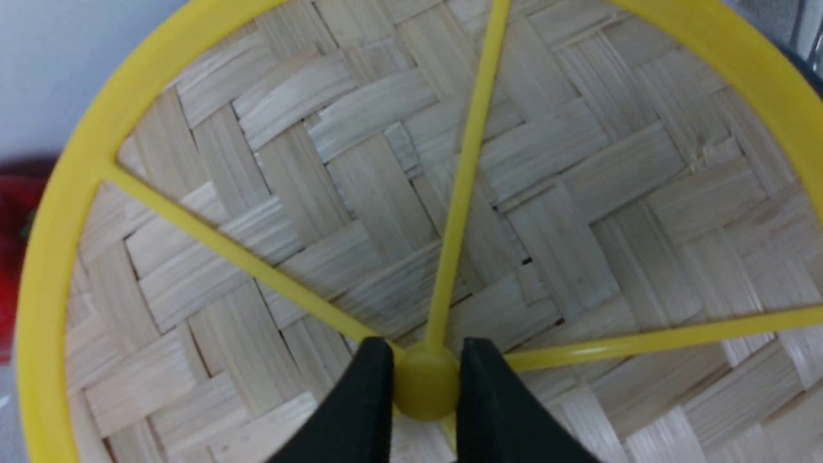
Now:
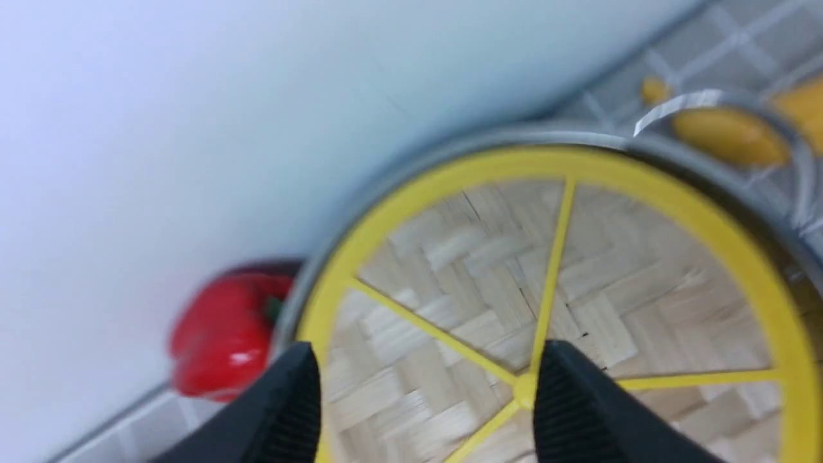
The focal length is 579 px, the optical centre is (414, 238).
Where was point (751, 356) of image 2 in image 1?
[807, 282]
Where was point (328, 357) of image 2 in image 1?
[71, 310]
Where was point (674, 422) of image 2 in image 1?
[675, 409]
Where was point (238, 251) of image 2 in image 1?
out of view
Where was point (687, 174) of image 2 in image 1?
out of view
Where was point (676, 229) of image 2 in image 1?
[687, 63]
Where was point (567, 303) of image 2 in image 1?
[496, 205]
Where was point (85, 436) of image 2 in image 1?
out of view
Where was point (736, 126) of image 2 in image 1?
out of view
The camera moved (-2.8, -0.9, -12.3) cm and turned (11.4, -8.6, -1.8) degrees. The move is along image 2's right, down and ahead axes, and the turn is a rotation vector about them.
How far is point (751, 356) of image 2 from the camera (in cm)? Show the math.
Match in image 1: (807, 282)
Lens distortion: small
Corrected for the turn = (807, 282) rotated by (-11.4, 8.6, 1.8) degrees = (967, 432)
Shift in x = 967 − 751 = 216 px
Pixels from centre = 967 − 414 = 553 px
Depth = (focal length × move right − pixels from centre × move ahead) ÷ shift = (579 × (-2.8) − 553 × (-12.3)) ÷ 216 = (-1621.2 − (-6801.9)) ÷ 216 = 5180.7 ÷ 216 = 24.0 cm
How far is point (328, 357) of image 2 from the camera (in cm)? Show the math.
Match in image 1: (71, 310)
Lens distortion: small
Corrected for the turn = (71, 310) rotated by (-11.4, 8.6, 1.8) degrees = (165, 412)
Shift in x = 165 − 328 = -163 px
Pixels from centre = 165 − 414 = -249 px
Depth = (focal length × move right − pixels from centre × move ahead) ÷ shift = (579 × (-2.8) − (-249) × (-12.3)) ÷ (-163) = (-1621.2 − 3062.7) ÷ (-163) = -4683.9 ÷ (-163) = 28.7 cm
